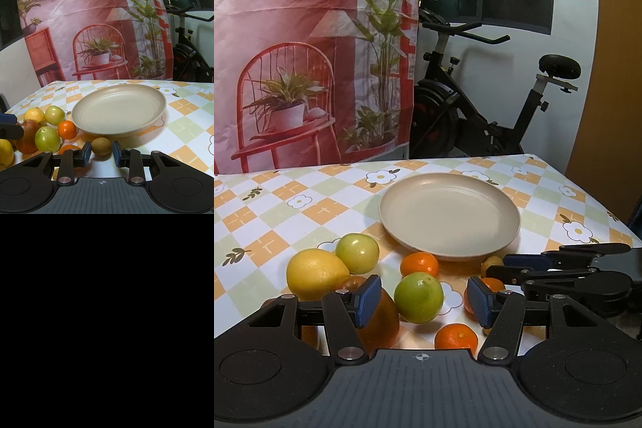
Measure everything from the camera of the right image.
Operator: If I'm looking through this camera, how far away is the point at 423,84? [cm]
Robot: The depth of the point at 423,84 is 125.6cm.
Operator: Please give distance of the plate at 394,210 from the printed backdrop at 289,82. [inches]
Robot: A string stretched from the plate at 394,210 to the printed backdrop at 289,82 would measure 28.2in.
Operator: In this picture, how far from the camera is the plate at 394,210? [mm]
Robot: In camera coordinates, the plate at 394,210 has a depth of 346mm.
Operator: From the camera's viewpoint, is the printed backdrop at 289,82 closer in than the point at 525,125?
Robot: yes
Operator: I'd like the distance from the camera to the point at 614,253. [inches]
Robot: The z-distance from the camera to the point at 614,253 is 7.7in.
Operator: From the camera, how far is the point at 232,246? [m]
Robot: Along the camera's viewing axis, the point at 232,246 is 0.269m out.
